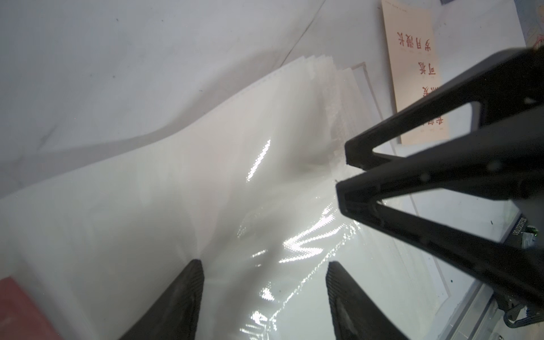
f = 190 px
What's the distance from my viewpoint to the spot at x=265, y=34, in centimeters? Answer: about 13.4 cm
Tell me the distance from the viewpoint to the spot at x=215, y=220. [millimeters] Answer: about 108 mm
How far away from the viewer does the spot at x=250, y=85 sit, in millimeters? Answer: about 126 mm
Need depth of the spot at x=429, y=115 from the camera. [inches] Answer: about 3.4 in
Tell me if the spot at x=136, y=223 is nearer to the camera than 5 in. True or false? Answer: true
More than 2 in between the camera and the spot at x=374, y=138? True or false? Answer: true
